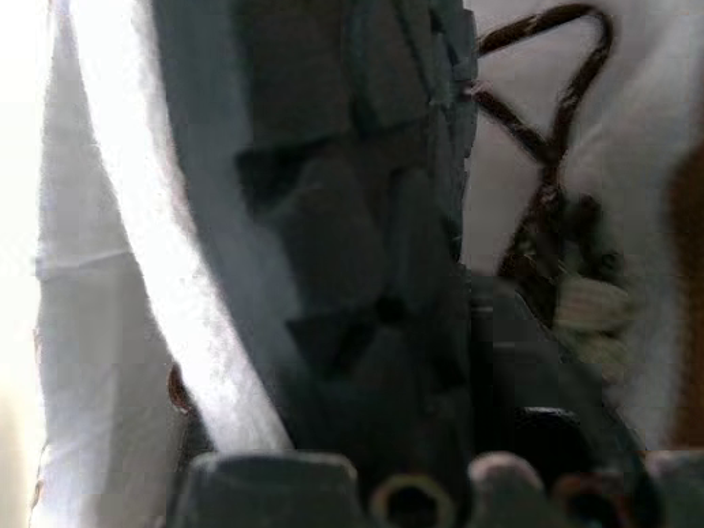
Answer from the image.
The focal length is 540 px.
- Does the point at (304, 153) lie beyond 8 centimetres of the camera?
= No.
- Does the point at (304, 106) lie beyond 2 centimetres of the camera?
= Yes.
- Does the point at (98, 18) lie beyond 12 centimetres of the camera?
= No.
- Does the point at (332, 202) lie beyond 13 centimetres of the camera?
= No.
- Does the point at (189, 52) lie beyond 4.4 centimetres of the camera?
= Yes.
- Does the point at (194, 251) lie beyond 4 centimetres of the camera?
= Yes.
